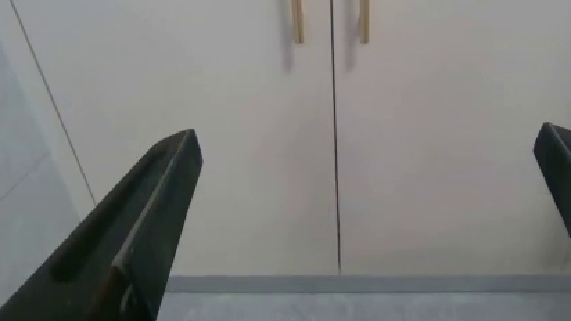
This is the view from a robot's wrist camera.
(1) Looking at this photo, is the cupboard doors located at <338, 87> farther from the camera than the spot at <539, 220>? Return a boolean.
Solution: False
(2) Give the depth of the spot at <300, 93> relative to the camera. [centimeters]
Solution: Approximately 63.5 cm.
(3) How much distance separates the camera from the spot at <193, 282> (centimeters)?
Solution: It's about 96.1 cm away.
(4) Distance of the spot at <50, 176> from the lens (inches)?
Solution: 29.3 in from the camera.
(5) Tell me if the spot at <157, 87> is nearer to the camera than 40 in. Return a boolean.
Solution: True
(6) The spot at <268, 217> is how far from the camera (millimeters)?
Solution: Close to 779 mm.
